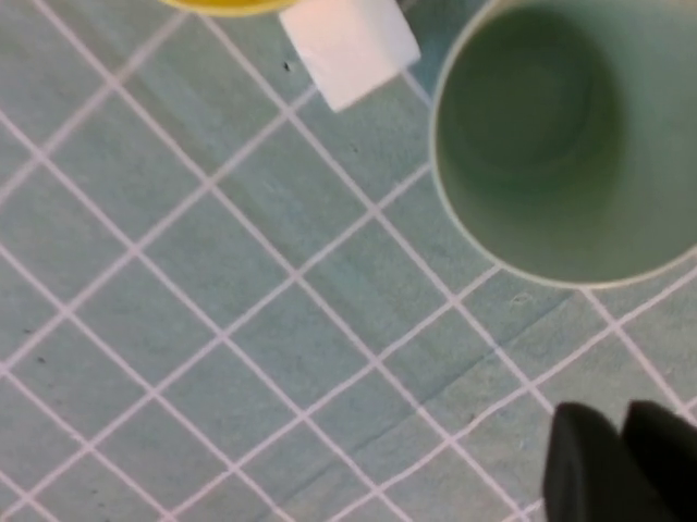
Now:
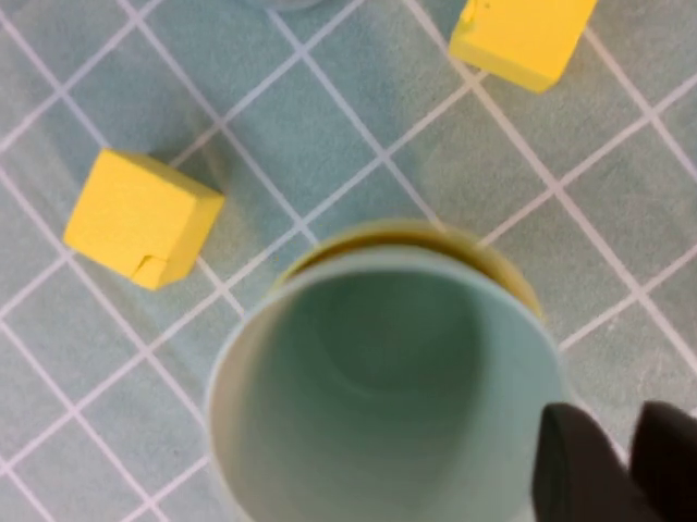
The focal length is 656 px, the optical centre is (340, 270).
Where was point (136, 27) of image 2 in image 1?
out of view
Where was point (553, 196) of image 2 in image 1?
out of view
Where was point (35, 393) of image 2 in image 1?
out of view
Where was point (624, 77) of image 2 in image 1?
out of view
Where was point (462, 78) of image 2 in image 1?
out of view
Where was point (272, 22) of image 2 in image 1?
out of view
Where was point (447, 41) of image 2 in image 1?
out of view
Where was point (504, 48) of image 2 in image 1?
out of view
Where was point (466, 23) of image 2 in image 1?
out of view
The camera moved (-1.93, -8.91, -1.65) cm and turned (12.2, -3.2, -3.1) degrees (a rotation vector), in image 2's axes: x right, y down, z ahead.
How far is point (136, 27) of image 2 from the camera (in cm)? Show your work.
Same point in image 1: out of view, so can't triangulate
Depth ≈ 24.9 cm
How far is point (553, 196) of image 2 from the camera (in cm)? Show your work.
Same point in image 1: out of view, so can't triangulate
Depth ≈ 24.2 cm
